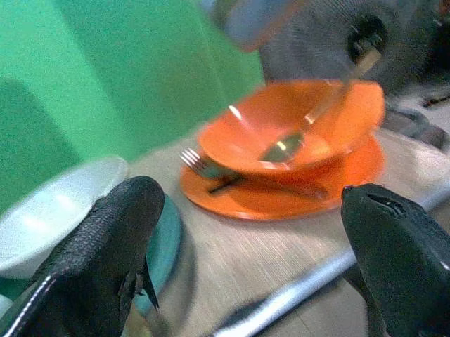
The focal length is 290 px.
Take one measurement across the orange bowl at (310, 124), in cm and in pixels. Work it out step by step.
Real size ≈ 17.7 cm
Edge pixels: (200, 134), (382, 119)
Size in the image = √((382 - 200)² + (134 - 119)²) = 183 px
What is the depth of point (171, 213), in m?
0.27
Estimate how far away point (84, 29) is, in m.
0.35
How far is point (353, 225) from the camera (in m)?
0.09
